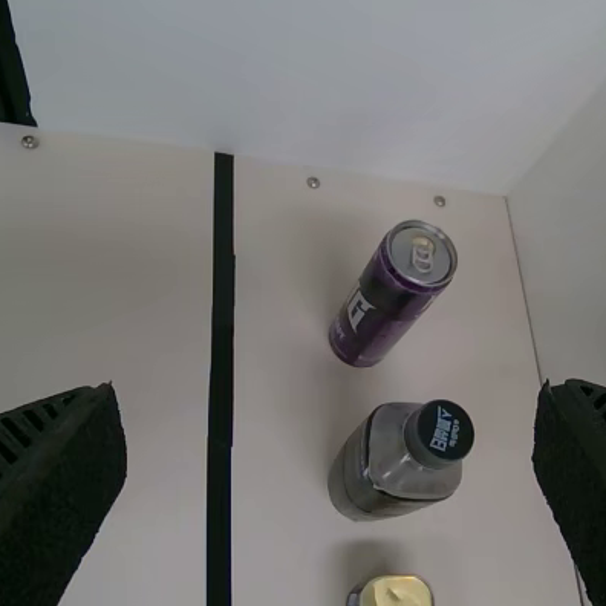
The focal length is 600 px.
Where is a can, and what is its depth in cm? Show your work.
Pixel: (390, 294)
Edges: (362, 270), (417, 317)
Apparent size = √((417 − 362)² + (317 − 270)²) = 72 px
Actual size ≈ 5.3 cm
Depth = focal length × actual size ÷ apparent size = 600 × 5.3 ÷ 72 = 44.2 cm
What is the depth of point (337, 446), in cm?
51.0
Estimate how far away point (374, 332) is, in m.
0.48
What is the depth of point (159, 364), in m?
0.49
